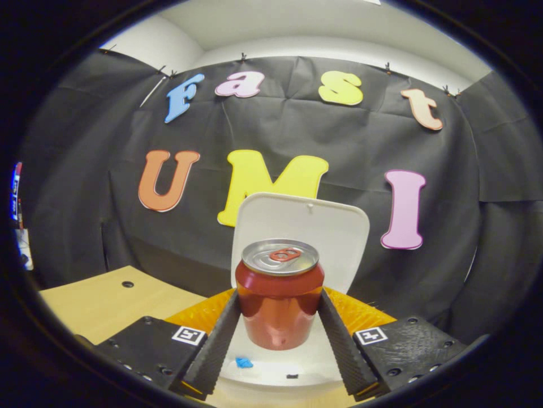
Quick one: depth of the raised lid @ (x=302, y=226) (m)?

Around 0.234 m

Range to the upright can @ (x=280, y=298) (m)?

Around 0.089 m

The point at (x=294, y=326) and the point at (x=167, y=118): which of them is farther from the lens?

The point at (x=167, y=118)

Tell me which of the point at (x=403, y=224) and the point at (x=156, y=196) is more distant from the lens.

The point at (x=156, y=196)

So is the point at (x=418, y=143) further from the camera than 0.32 m, would you say?

Yes

